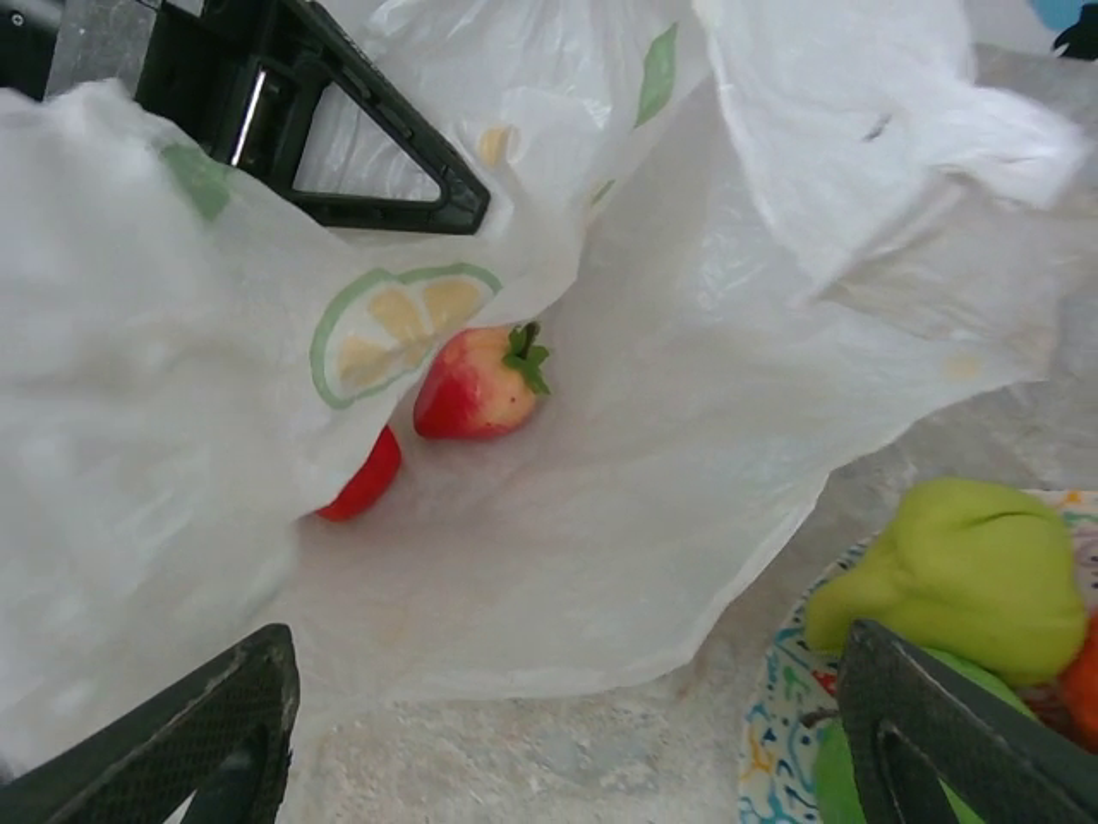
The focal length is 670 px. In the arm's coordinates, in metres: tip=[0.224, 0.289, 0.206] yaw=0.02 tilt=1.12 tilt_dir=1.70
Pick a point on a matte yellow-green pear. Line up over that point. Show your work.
Matte yellow-green pear: at (970, 574)
Going straight down, the gripper lands at: (681, 821)
Gap right in the picture ≈ 0.102 m
Gap up in the picture ≈ 0.057 m
Picture right, in the arm's axes = (cos(yaw), sin(yaw)) = (cos(0.02), sin(0.02)) = (1.000, 0.020)
Picture up, in the arm's axes = (-sin(yaw), cos(yaw)) = (-0.020, 1.000)
Move = gap right * picture right + gap up * picture up = 0.102 * (1.000, 0.020) + 0.057 * (-0.020, 1.000) = (0.101, 0.059) m
New position = tip + move = (0.224, 0.289) + (0.101, 0.059) = (0.325, 0.348) m
Distance to move = sqrt(0.101^2 + 0.059^2) = 0.117 m
Lined up already (within 0.02 m)? 0.117 >= 0.02, so no
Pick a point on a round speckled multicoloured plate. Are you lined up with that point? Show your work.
Round speckled multicoloured plate: at (766, 732)
Going straight down, the gripper lands at: (681, 821)
Gap right in the picture ≈ 0.036 m
Gap up in the picture ≈ 0.026 m
Picture right, in the arm's axes = (cos(yaw), sin(yaw)) = (cos(0.02), sin(0.02)) = (1.000, 0.020)
Picture up, in the arm's axes = (-sin(yaw), cos(yaw)) = (-0.020, 1.000)
Move = gap right * picture right + gap up * picture up = 0.036 * (1.000, 0.020) + 0.026 * (-0.020, 1.000) = (0.035, 0.027) m
New position = tip + move = (0.224, 0.289) + (0.035, 0.027) = (0.259, 0.316) m
Distance to move = sqrt(0.035^2 + 0.027^2) = 0.044 m
Lined up (within 0.02 m)? 0.044 >= 0.02, so no
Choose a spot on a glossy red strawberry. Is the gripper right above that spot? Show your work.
Glossy red strawberry: at (479, 383)
Going straight down, the gripper lands at: (681, 821)
Gap right in the picture ≈ -0.076 m
Gap up in the picture ≈ 0.184 m
Picture right, in the arm's axes = (cos(yaw), sin(yaw)) = (cos(0.02), sin(0.02)) = (1.000, 0.020)
Picture up, in the arm's axes = (-sin(yaw), cos(yaw)) = (-0.020, 1.000)
Move = gap right * picture right + gap up * picture up = -0.076 * (1.000, 0.020) + 0.184 * (-0.020, 1.000) = (-0.080, 0.182) m
New position = tip + move = (0.224, 0.289) + (-0.080, 0.182) = (0.144, 0.471) m
Distance to move = sqrt((-0.080)^2 + 0.182^2) = 0.199 m
Lined up (within 0.02 m)? 0.199 >= 0.02, so no
